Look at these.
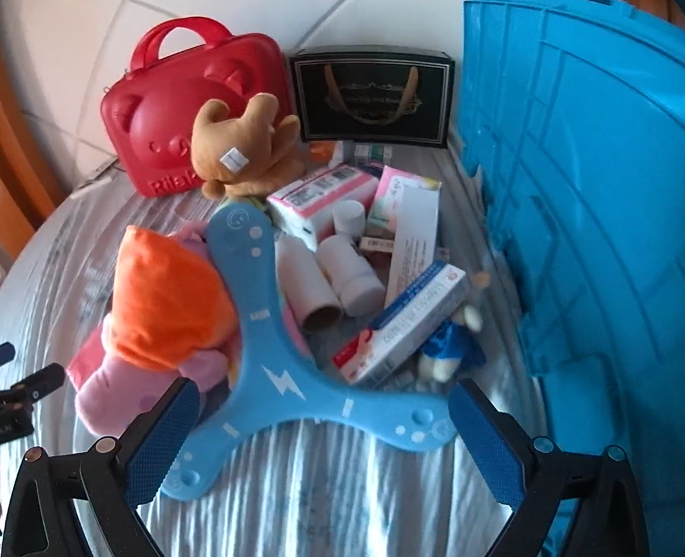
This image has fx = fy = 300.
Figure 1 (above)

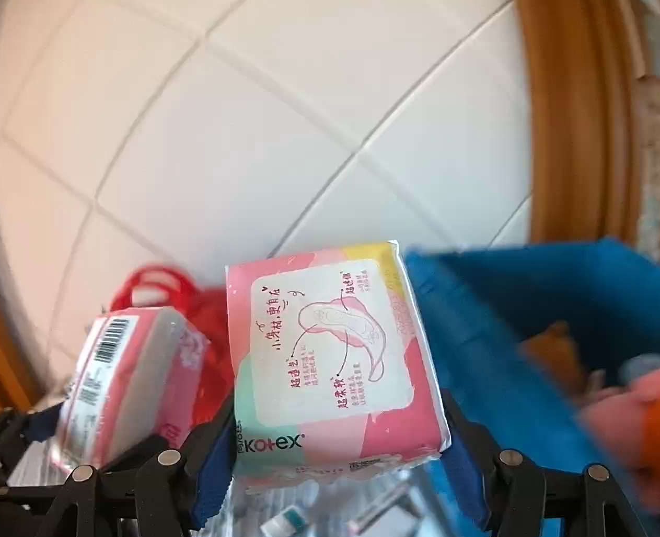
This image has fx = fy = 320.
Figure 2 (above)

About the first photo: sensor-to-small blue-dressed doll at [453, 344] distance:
8.9in
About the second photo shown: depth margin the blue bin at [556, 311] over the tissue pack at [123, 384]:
12.2in
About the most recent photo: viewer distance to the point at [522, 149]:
27.6in
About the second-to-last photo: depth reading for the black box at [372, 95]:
17.4in
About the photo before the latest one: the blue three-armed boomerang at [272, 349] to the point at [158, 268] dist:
4.0in
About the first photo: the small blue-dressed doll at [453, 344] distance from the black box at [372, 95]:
16.6in
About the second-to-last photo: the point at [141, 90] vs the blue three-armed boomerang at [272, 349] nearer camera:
the blue three-armed boomerang at [272, 349]
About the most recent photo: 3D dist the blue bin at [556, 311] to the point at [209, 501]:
22.4in
